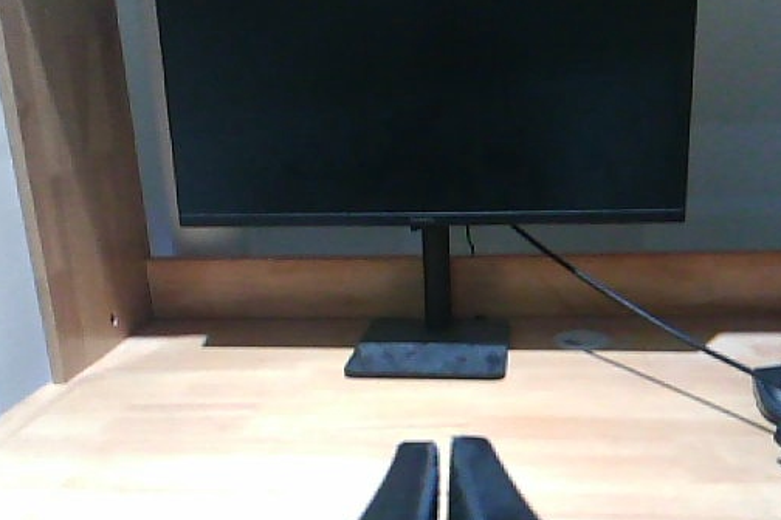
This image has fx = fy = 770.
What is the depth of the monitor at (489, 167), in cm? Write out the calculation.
Physical span ≈ 53.3 cm
Edge pixels: (174, 167), (687, 167)
Apparent span = 687 − 174 = 513 px
Distance = focal length × physical span ÷ apparent span = 770 × 53.3 ÷ 513 = 80.0 cm
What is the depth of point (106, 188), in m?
0.897
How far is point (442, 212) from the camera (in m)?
0.826
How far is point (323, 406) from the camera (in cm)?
75.1
